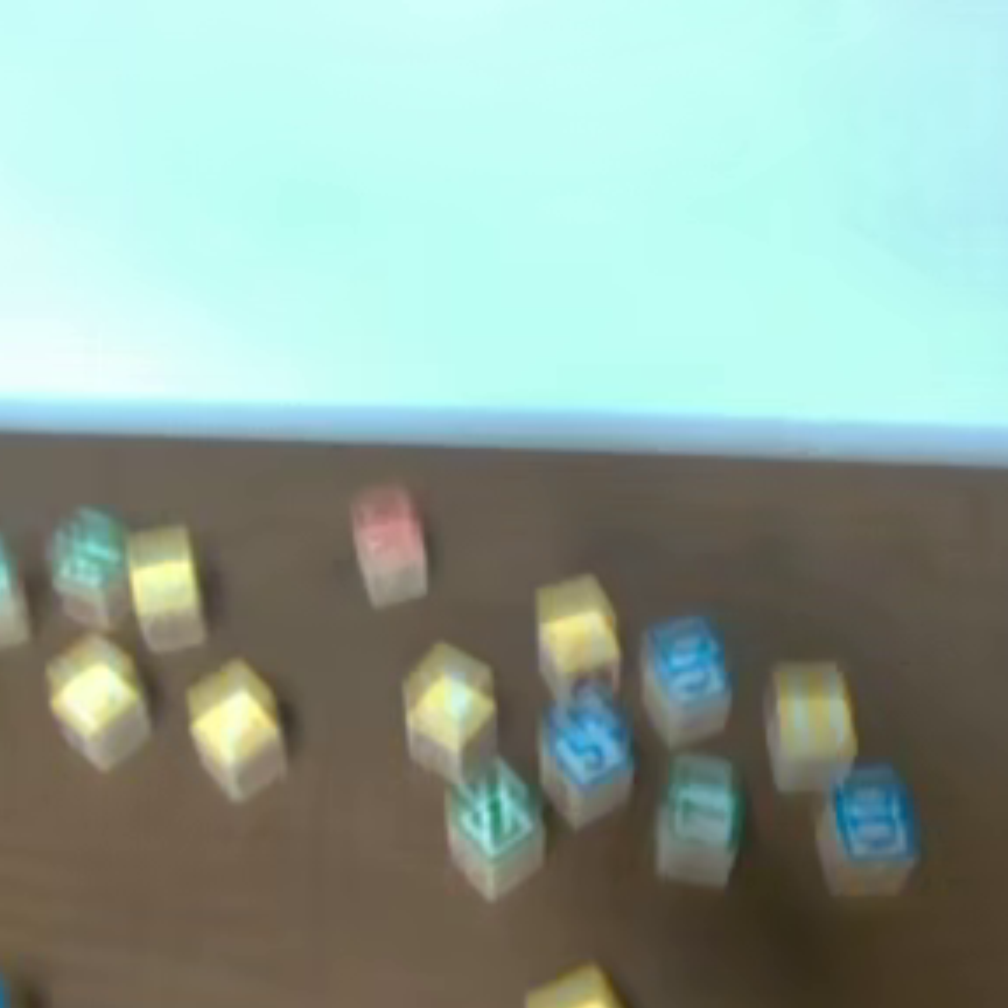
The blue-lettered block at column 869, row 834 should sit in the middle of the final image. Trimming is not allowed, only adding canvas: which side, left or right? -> right
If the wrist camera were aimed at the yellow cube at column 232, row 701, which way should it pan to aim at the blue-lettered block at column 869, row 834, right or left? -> right
